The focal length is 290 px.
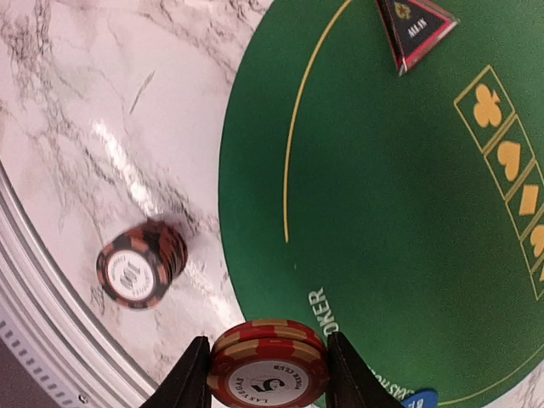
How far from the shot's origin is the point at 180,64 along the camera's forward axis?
153 mm

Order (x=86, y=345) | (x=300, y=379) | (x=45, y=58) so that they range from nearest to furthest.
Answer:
(x=300, y=379)
(x=45, y=58)
(x=86, y=345)

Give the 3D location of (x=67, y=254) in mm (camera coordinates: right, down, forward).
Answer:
(-135, 36, 166)

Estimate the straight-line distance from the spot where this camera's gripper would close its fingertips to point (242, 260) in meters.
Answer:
0.079

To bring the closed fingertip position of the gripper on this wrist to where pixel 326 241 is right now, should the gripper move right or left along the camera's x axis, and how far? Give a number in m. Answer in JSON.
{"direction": "right", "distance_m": 0.036}

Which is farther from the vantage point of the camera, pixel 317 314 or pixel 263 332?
pixel 317 314

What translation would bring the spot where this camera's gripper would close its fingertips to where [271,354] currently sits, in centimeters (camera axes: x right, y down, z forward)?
(0.1, -0.8, -1.6)

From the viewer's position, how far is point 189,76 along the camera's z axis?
0.507 ft

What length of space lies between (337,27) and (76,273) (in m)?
0.232

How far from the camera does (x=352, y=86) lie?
0.158 metres

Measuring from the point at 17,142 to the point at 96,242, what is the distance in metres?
0.097

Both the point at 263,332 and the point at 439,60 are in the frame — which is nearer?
the point at 263,332

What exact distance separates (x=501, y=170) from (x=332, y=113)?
0.466ft

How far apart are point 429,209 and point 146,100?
0.189 metres

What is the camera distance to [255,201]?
165mm

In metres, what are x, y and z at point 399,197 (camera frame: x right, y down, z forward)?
(0.084, -0.003, 0.169)

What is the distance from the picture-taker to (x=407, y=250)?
0.175m

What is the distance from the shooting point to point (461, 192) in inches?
6.73

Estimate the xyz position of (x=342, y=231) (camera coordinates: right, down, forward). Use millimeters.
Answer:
(46, 18, 170)

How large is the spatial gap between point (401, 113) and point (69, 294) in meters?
0.256

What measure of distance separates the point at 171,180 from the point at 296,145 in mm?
74

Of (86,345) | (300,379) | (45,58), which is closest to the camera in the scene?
(300,379)

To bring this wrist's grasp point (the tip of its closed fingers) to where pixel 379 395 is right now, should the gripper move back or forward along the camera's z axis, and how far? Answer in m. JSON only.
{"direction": "back", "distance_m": 0.037}

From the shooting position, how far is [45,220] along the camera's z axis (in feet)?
0.532

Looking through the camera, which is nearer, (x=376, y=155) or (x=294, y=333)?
(x=294, y=333)

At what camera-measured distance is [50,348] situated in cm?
17.8

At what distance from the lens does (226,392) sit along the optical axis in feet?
0.270
